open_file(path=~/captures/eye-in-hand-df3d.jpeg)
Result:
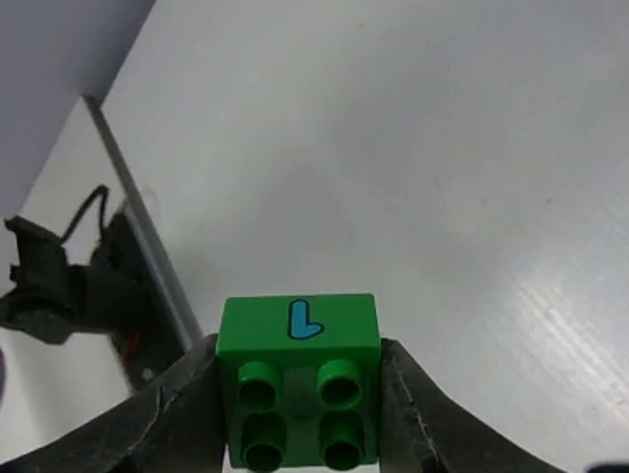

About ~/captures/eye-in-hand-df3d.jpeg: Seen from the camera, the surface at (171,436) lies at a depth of 92 mm.
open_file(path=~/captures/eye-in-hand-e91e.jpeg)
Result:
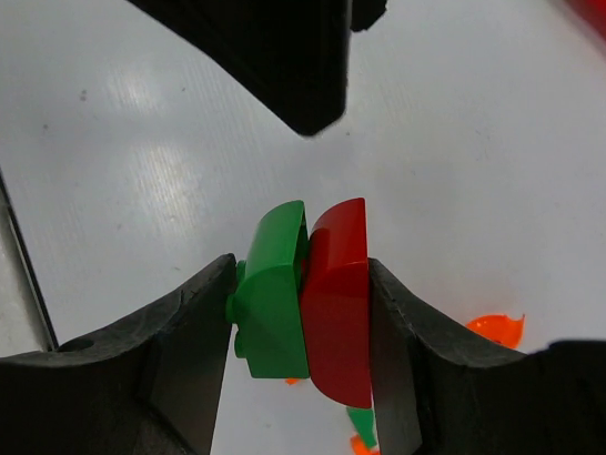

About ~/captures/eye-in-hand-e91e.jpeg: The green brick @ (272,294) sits 121 mm from the camera.
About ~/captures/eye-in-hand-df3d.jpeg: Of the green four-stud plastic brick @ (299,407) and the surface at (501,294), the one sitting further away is the surface at (501,294).
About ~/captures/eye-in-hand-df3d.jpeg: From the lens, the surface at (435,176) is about 414 mm away.
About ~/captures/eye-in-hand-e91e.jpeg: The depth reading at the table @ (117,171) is 362 mm.
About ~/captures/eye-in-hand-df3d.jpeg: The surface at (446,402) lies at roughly 100 mm from the camera.
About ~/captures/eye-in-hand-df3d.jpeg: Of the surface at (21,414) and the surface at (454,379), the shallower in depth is the surface at (454,379).
